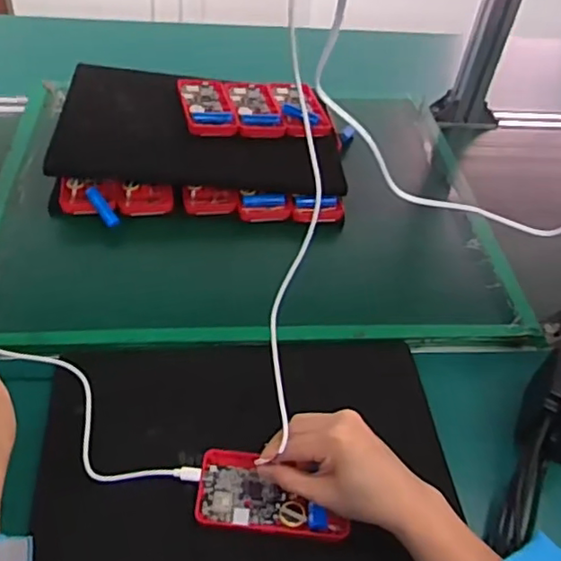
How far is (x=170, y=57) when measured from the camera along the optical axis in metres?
1.358

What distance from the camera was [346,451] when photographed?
0.417 meters

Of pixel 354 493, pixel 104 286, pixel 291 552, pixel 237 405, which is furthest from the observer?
pixel 104 286

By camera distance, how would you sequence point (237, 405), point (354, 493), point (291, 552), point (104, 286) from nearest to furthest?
point (354, 493) < point (291, 552) < point (237, 405) < point (104, 286)

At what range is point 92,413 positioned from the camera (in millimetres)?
523

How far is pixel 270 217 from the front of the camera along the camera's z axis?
0.711 m

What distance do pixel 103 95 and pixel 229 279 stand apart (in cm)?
32.9

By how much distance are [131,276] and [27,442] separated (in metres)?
0.224

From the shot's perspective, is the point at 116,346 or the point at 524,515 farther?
the point at 116,346

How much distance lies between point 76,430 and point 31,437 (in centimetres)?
3.9

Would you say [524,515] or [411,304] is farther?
[411,304]

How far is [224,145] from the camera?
76.6cm

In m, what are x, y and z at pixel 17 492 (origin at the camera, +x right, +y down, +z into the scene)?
(-0.211, 0.170, 0.482)

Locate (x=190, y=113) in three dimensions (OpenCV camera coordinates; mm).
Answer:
(-115, -214, 779)

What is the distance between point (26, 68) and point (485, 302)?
114.6cm

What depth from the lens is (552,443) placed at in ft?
1.780

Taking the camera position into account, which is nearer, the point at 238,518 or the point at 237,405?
the point at 238,518

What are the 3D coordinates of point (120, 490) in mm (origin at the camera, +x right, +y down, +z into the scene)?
(-128, 168, 483)

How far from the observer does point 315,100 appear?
0.854 metres

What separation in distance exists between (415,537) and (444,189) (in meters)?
0.518

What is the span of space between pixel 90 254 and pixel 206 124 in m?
0.230

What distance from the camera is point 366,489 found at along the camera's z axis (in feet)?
1.376

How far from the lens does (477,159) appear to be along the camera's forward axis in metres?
1.003
